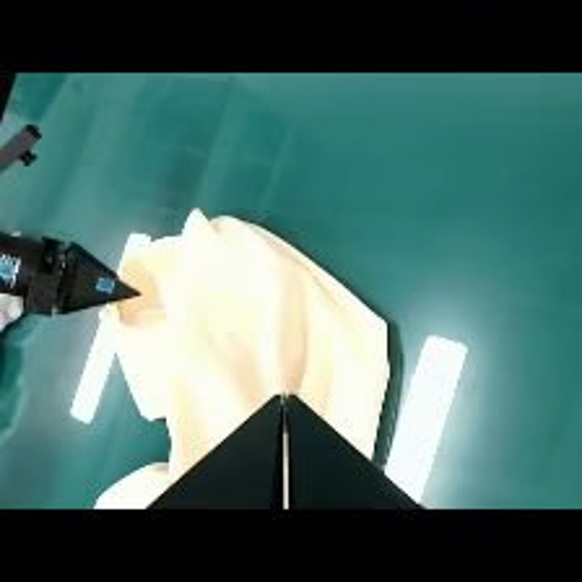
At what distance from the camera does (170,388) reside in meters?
0.580

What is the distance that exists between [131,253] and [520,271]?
0.399m

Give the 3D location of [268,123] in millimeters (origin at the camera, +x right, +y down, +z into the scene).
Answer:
(16, -202, 602)

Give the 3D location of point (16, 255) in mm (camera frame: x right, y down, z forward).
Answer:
(-220, -63, 556)

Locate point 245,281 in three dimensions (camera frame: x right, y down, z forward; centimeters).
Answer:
(-0.7, -4.0, 57.2)

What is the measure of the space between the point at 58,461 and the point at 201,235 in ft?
1.047

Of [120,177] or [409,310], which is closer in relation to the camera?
[409,310]

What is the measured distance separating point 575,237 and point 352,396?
199mm

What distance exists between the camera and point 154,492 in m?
0.569

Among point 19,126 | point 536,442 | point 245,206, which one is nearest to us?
point 536,442

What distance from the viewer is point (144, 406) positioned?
618 mm

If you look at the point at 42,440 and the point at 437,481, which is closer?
the point at 437,481

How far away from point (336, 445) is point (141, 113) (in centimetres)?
66.8

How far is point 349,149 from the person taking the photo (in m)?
0.542

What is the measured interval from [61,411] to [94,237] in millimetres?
214

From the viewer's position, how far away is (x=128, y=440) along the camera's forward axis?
2.087 ft

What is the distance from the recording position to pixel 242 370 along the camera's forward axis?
54.9cm

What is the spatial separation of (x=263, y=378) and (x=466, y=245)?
205 millimetres

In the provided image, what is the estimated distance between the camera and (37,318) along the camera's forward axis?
2.514 ft

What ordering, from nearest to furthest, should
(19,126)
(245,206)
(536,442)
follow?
(536,442)
(245,206)
(19,126)

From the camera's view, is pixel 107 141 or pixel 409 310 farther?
pixel 107 141

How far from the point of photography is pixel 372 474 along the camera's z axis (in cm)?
11.8

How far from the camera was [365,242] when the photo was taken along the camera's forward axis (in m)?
0.516
